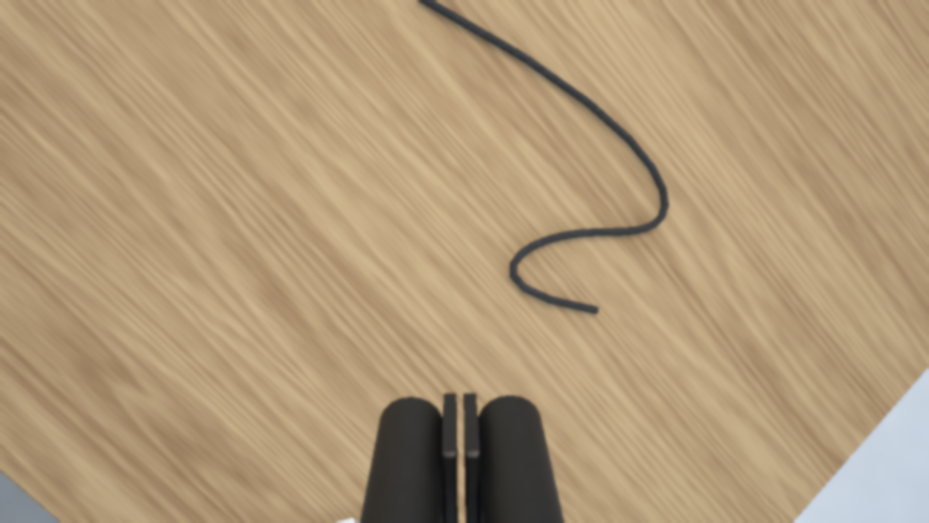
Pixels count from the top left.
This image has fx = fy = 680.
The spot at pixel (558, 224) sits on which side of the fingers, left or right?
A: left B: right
B: right

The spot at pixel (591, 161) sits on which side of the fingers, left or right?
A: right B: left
A: right

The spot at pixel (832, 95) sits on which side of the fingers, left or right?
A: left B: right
B: right

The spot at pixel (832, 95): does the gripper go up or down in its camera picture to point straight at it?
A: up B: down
A: up

